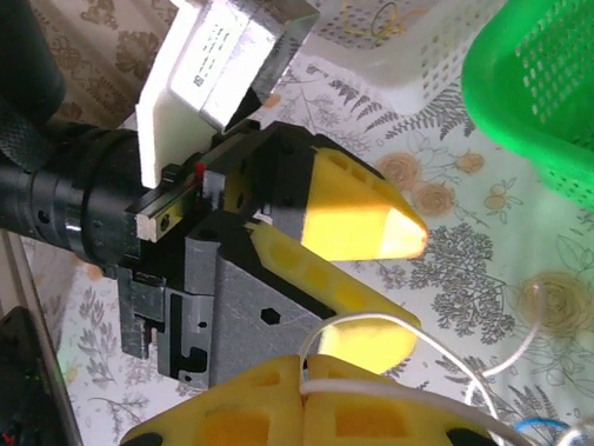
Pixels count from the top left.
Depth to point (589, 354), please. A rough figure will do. approximately 25 cm
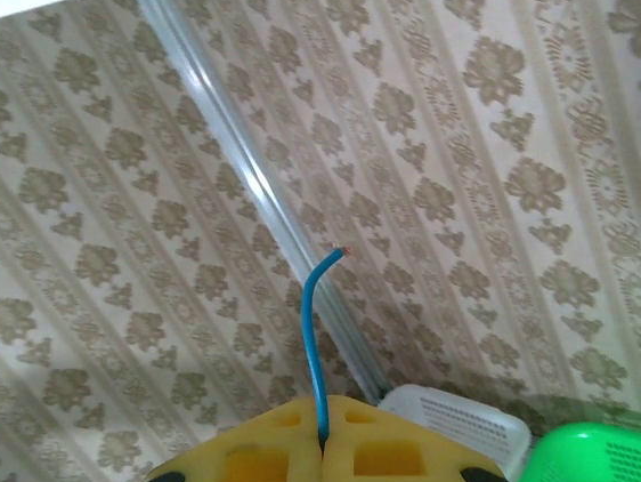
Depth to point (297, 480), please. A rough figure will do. approximately 6 cm
